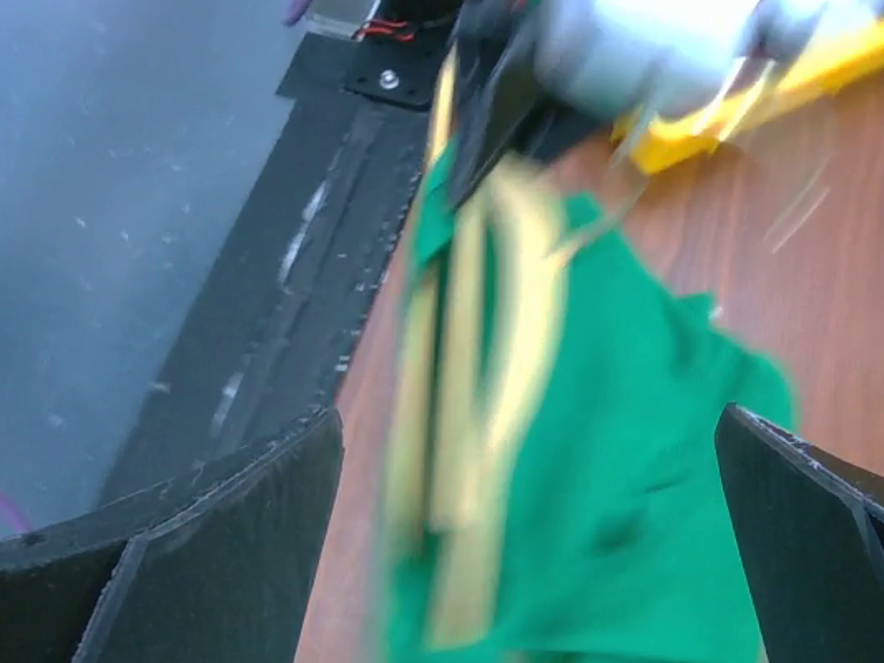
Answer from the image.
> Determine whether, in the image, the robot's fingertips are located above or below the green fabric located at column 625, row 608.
above
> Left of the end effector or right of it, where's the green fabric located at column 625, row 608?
right
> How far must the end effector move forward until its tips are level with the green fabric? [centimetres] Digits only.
3.6
